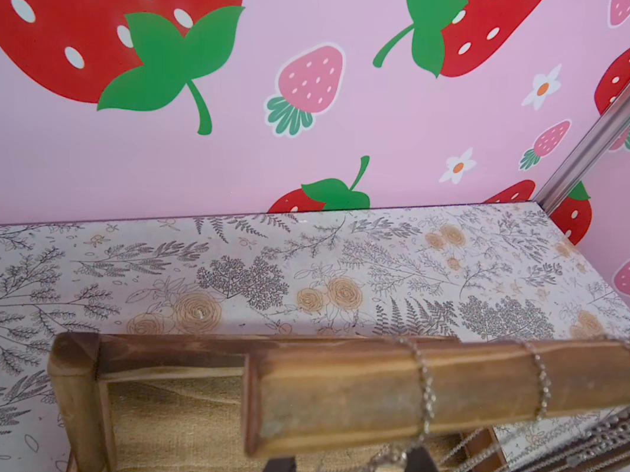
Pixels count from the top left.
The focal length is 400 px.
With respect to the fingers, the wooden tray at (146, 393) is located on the left.
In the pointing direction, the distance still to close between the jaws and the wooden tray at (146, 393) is 14.2 cm.
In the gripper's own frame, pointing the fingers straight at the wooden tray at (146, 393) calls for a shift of 15.1 cm left and 13.4 cm down.
